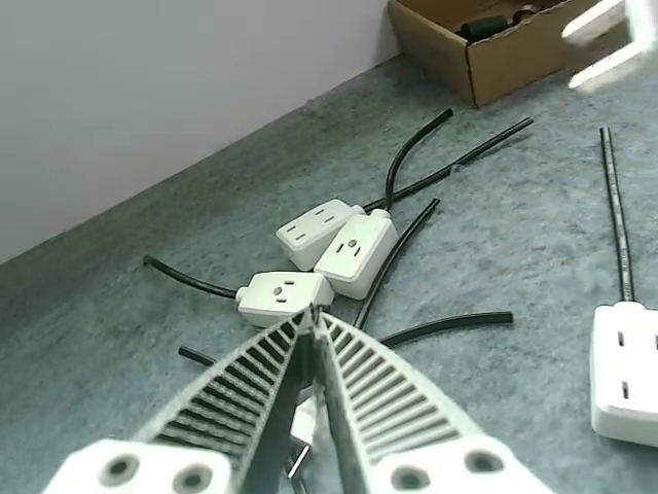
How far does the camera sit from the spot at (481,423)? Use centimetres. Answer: In this image, the depth of the spot at (481,423) is roughly 19.0 centimetres.
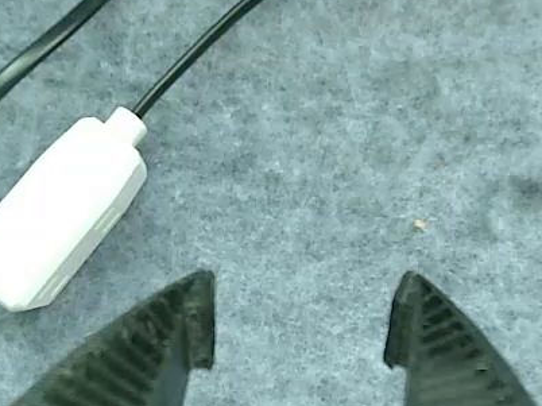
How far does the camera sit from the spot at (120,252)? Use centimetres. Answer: In this image, the depth of the spot at (120,252) is roughly 17.4 centimetres.
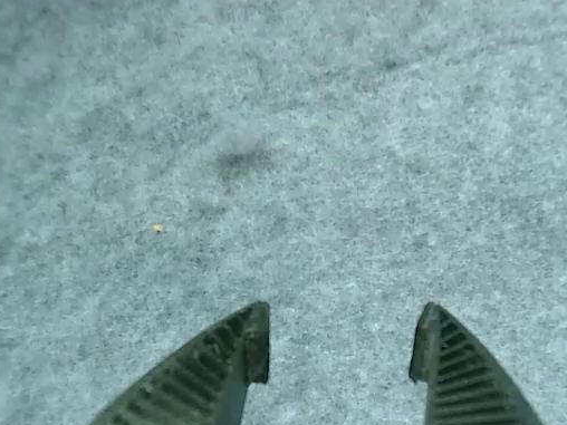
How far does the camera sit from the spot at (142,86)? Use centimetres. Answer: In this image, the depth of the spot at (142,86) is roughly 18.3 centimetres.
